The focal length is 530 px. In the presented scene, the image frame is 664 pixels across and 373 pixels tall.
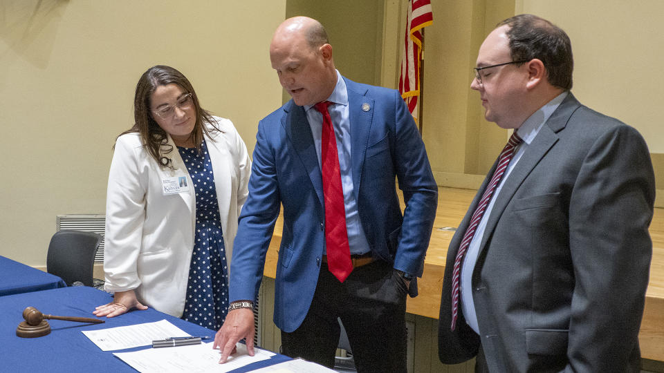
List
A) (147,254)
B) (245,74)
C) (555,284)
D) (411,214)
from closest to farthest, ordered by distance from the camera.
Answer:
(555,284) → (411,214) → (147,254) → (245,74)

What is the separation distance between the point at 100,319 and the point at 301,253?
65 centimetres

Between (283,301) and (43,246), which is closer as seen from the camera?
(283,301)

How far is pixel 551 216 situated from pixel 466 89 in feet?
17.7

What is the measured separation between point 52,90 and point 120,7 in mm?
886

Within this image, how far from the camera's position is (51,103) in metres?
4.24

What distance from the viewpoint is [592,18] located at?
5.11 meters

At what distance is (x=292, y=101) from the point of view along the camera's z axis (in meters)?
1.66

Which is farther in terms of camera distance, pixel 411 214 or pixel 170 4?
pixel 170 4

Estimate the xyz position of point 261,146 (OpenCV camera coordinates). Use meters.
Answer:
(-0.22, -0.13, 1.66)

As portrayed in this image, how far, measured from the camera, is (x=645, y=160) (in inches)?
37.9

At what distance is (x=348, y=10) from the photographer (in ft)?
23.8

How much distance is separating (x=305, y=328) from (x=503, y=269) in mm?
746

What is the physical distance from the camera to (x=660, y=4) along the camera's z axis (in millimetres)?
4758

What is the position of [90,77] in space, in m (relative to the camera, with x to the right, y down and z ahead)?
(-1.98, -0.89, 4.38)

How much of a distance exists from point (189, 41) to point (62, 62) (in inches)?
42.8

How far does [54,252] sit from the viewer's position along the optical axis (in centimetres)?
295

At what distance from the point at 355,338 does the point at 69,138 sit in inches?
142

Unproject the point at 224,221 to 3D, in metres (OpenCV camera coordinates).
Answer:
(-0.40, 0.13, 2.00)

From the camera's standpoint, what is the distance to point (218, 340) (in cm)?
135

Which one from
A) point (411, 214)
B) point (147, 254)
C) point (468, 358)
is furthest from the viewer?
point (147, 254)

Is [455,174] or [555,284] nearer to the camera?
[555,284]

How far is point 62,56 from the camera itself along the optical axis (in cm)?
425
